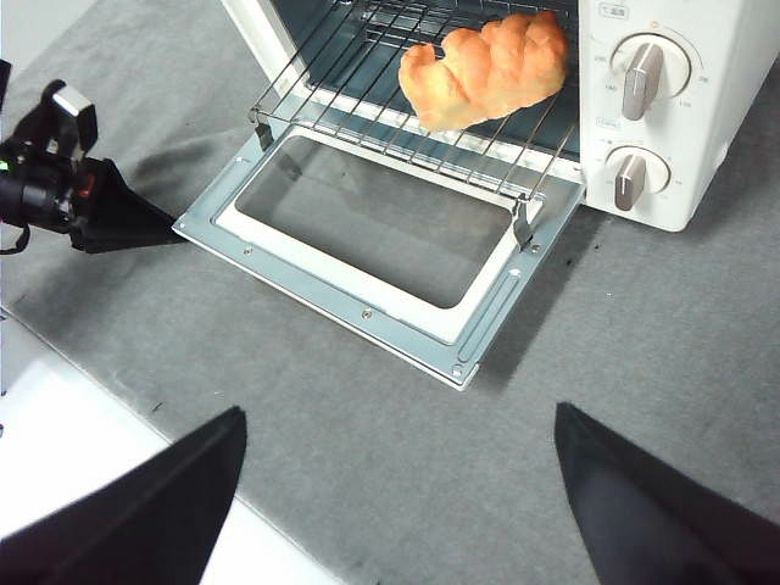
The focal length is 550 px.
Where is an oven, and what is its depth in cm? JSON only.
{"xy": [410, 232], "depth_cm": 44.8}
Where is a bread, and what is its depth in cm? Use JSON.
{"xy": [502, 67], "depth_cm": 33.6}
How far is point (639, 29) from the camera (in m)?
0.251
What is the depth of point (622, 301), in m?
0.370
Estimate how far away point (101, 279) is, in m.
0.513
